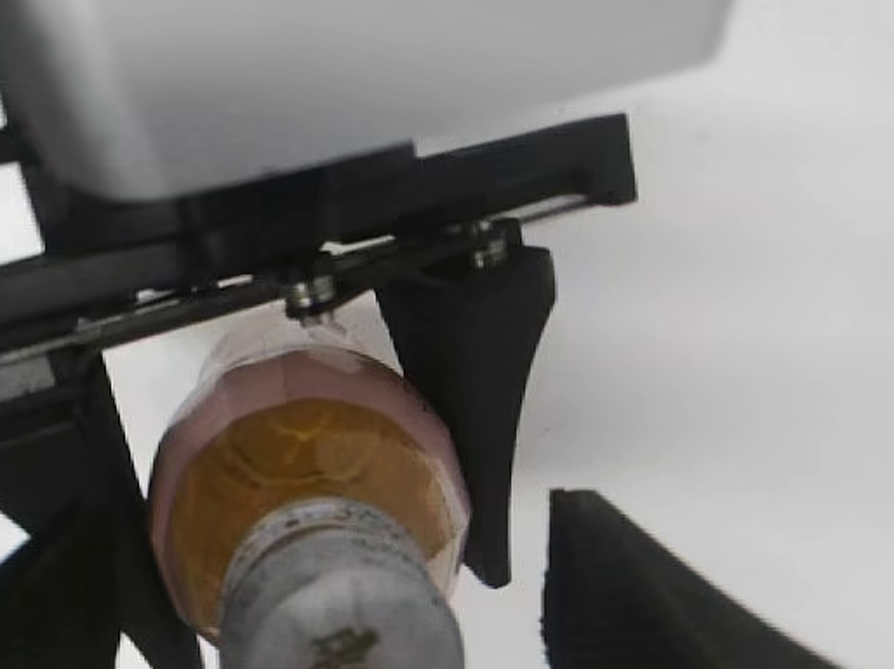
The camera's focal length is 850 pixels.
The cap at [338, 668] lies at roughly 100 millimeters from the camera.
